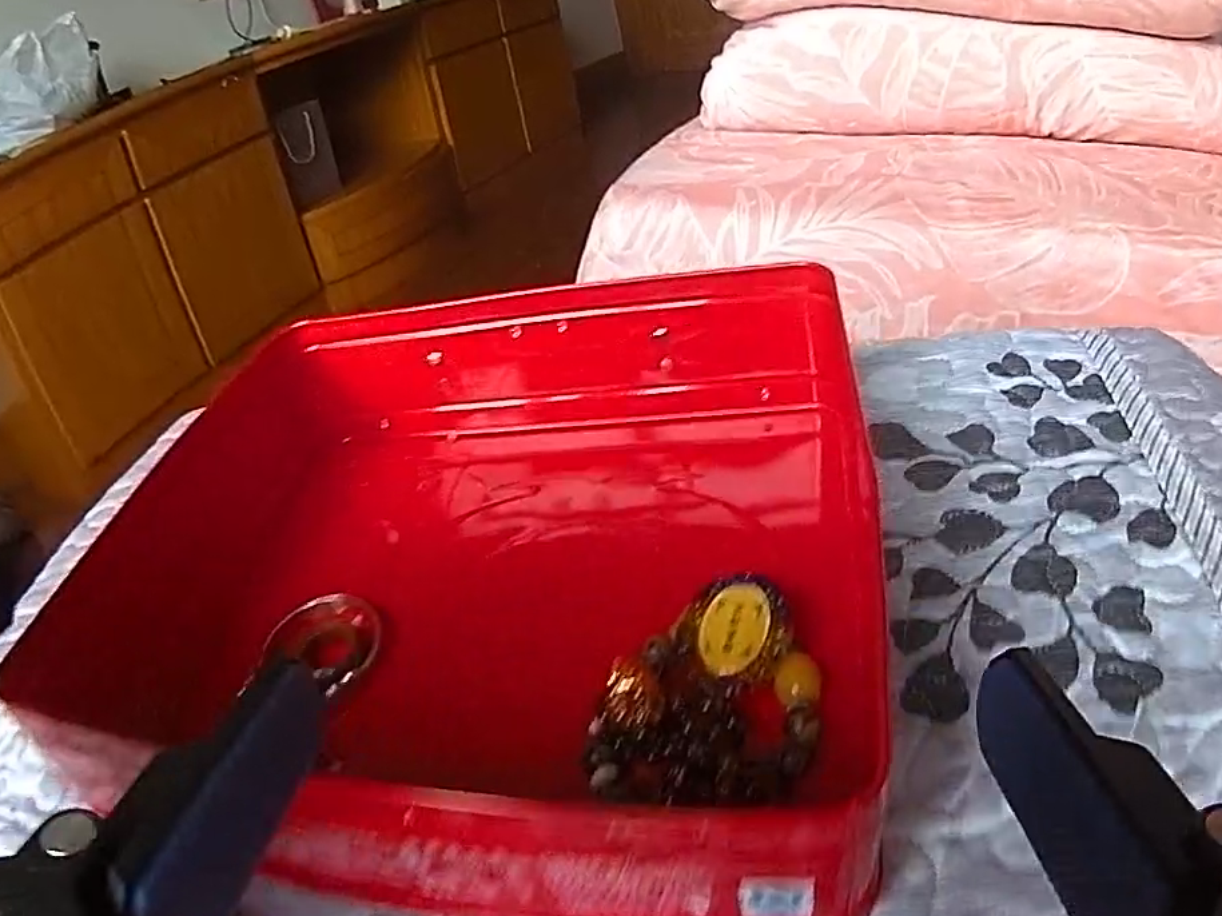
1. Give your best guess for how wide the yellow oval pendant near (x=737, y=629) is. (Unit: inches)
1.0 in
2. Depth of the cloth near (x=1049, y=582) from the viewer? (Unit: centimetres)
24.4 cm
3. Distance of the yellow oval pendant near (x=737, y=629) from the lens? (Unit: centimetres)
23.4 cm
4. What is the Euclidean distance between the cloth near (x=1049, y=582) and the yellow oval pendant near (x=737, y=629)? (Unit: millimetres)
106 mm
